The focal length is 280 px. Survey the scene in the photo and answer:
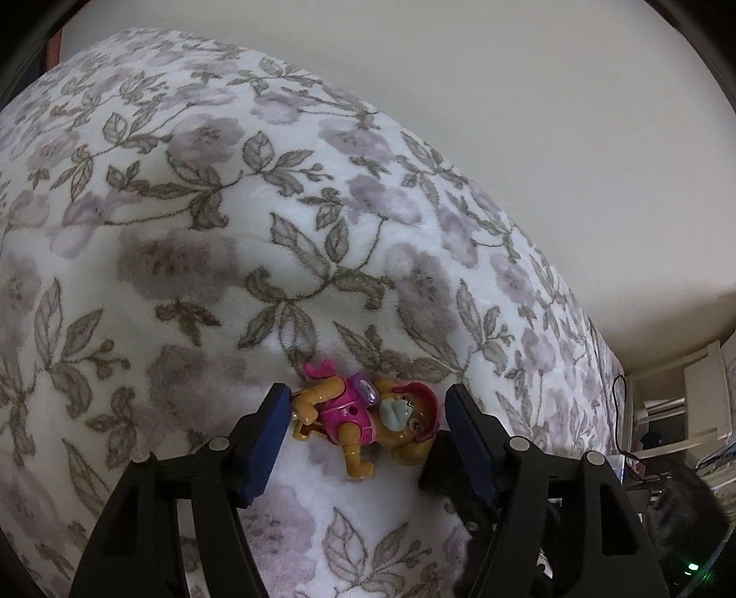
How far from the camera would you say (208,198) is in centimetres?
14.7

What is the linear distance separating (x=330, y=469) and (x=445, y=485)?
0.062 metres

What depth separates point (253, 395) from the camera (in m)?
0.127

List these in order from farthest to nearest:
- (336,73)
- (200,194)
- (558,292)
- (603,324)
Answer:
1. (603,324)
2. (558,292)
3. (336,73)
4. (200,194)

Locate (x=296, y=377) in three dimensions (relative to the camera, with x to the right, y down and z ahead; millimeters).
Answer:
(-36, 31, 140)

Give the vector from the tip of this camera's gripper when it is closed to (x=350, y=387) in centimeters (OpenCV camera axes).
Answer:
(-0.7, -0.2, -0.3)

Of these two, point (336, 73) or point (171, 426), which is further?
point (336, 73)

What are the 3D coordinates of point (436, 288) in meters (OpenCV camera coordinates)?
(0.051, -0.021, 0.204)

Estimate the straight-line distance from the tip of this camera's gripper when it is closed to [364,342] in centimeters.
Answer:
3.8

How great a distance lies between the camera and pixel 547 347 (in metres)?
0.257

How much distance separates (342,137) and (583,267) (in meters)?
0.373

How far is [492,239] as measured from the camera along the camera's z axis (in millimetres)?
270

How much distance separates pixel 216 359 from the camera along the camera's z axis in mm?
124

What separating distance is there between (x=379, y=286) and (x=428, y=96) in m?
0.249

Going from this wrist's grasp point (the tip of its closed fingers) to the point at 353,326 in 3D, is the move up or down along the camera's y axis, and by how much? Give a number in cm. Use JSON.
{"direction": "up", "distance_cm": 2.9}

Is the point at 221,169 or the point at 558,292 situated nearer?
the point at 221,169

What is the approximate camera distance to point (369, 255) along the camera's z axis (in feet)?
0.611

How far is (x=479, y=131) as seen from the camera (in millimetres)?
257

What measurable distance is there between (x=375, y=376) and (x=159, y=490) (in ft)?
0.407

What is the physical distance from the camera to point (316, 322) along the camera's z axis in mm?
153

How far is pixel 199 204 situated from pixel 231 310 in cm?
7.4

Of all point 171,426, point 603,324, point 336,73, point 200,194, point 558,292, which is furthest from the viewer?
point 603,324

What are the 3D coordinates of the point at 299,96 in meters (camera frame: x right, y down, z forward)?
(-0.069, -0.224, 0.218)

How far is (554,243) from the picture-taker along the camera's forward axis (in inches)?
12.70

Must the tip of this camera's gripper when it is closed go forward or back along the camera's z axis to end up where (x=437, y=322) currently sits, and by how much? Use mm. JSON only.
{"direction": "forward", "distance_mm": 63}

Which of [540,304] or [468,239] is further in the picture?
[540,304]

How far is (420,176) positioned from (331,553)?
12.01 inches
